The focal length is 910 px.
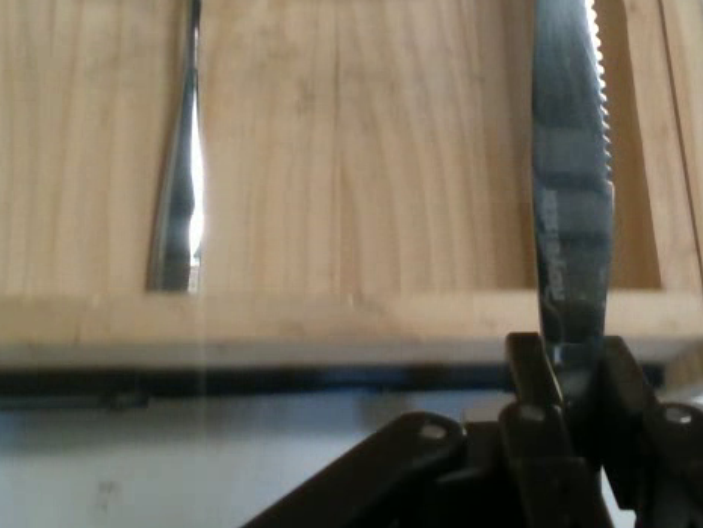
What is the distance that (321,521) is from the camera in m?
0.116

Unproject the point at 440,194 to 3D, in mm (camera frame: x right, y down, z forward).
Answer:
(39, -31, 402)

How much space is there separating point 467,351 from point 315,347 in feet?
0.164

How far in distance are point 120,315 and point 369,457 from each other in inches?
6.50

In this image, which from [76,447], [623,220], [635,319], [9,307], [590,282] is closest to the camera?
[590,282]

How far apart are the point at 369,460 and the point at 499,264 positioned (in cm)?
27.3

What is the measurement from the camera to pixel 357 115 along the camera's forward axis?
0.410m

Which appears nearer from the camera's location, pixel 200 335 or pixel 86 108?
pixel 200 335

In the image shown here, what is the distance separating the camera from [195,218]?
1.269 feet

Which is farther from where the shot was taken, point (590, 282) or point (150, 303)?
point (150, 303)

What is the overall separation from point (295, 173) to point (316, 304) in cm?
12.6

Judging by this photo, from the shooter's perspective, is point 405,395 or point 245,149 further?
point 245,149

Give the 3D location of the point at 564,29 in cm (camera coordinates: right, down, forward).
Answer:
(3.9, -4.3, 16.7)

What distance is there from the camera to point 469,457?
138 mm

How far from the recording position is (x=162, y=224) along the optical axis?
0.385 meters

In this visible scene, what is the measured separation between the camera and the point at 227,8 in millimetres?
420

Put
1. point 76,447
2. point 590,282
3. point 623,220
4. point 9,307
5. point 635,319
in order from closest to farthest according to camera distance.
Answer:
1. point 590,282
2. point 9,307
3. point 635,319
4. point 623,220
5. point 76,447

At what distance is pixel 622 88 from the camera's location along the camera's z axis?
335 millimetres

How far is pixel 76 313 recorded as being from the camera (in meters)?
0.278

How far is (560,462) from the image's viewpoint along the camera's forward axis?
0.392 ft

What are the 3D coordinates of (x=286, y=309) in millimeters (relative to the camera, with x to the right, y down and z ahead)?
(-20, 14, 285)

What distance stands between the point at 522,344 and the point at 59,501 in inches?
10.26

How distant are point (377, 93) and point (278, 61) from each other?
0.047 m
